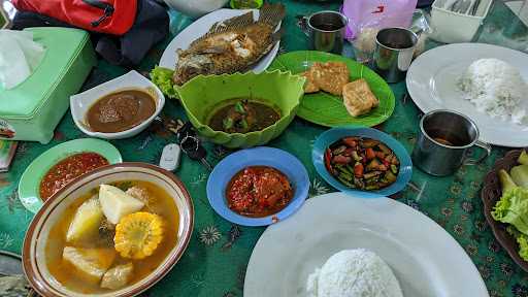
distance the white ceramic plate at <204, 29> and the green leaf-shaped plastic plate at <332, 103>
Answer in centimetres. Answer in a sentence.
The vector from the white ceramic plate at <204, 29> to the green leaf-shaped plastic plate at <332, 103> has a length of 25.7 centimetres.
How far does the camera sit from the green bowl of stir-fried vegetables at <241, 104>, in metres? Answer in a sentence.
Measured from the camera, the green bowl of stir-fried vegetables at <241, 104> is 0.690 metres away.
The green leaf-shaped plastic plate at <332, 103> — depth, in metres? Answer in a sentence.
The depth of the green leaf-shaped plastic plate at <332, 103> is 0.714 metres.
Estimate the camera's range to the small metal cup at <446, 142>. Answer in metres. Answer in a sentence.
The distance from the camera to the small metal cup at <446, 142> is 0.637 metres.
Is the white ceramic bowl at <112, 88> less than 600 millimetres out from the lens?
no
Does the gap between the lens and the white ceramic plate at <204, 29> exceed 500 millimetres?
yes
